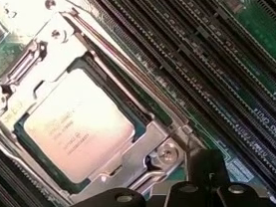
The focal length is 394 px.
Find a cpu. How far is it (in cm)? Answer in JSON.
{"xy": [73, 118], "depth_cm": 17.0}
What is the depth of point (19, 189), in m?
0.191
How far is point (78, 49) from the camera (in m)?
0.165
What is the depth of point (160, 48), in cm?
16.0
